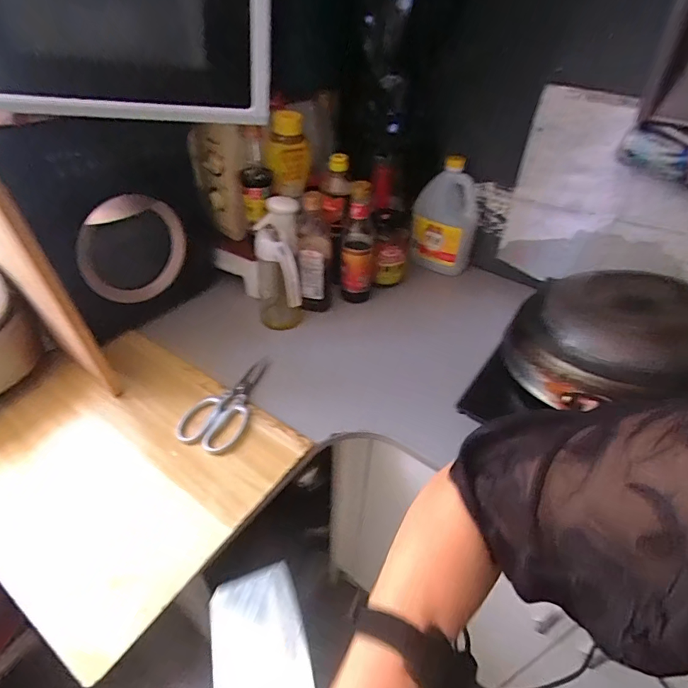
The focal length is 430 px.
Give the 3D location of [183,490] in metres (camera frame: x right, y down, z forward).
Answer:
(-0.229, 0.208, 0.619)

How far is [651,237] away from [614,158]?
6.31 inches

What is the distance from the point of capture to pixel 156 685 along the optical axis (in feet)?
3.708

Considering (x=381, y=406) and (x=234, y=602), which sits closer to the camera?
(x=234, y=602)

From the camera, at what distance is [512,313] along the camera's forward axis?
2.926 ft

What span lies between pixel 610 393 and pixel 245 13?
2.225 feet

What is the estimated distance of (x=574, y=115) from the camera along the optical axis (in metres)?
0.764

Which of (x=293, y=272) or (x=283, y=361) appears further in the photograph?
(x=283, y=361)

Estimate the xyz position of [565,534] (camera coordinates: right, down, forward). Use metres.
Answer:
(0.130, 0.112, 0.255)

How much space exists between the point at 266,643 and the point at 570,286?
590 millimetres

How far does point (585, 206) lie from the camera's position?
831 millimetres

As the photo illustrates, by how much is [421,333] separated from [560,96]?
19.26 inches

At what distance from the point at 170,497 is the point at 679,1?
923 millimetres

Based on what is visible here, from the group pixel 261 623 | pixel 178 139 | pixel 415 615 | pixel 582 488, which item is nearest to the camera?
pixel 582 488

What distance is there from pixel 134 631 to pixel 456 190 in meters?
0.933

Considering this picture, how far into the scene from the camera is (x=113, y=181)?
72.1 centimetres

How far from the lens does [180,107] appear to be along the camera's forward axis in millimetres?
614

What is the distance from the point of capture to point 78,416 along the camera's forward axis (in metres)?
0.694

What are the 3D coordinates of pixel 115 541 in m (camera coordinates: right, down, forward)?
(-0.296, 0.256, 0.564)

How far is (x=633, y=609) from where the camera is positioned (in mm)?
218

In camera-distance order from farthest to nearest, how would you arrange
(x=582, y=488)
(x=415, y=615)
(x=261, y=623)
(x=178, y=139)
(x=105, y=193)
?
(x=178, y=139) → (x=105, y=193) → (x=261, y=623) → (x=415, y=615) → (x=582, y=488)

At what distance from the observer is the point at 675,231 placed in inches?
30.02
